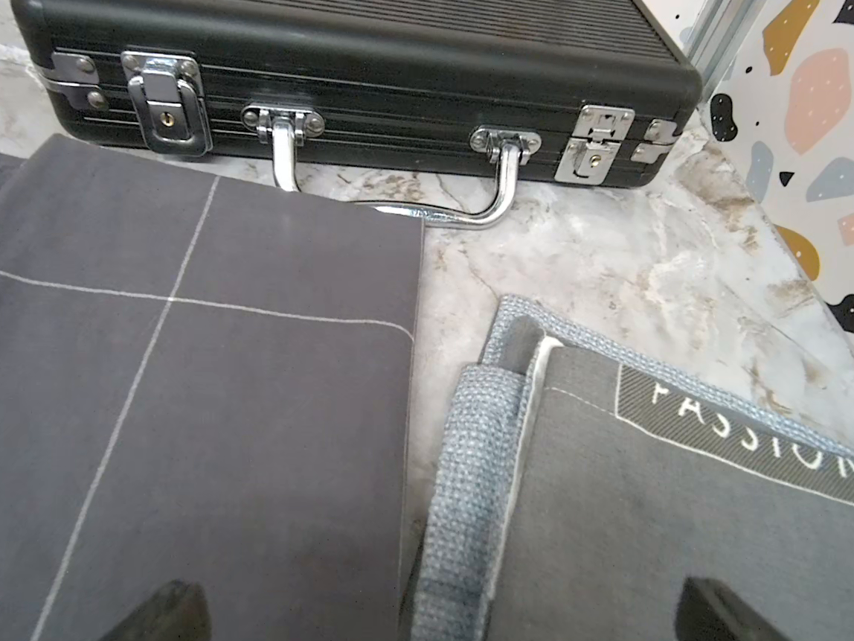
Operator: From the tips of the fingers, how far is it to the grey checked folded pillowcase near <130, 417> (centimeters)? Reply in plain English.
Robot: About 10.1 centimetres straight-line.
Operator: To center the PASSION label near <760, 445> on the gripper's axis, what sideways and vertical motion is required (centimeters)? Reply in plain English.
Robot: Shift 11.8 centimetres to the right and 3.6 centimetres down.
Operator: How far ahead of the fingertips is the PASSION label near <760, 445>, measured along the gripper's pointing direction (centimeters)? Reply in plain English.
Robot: Approx. 8.9 centimetres.
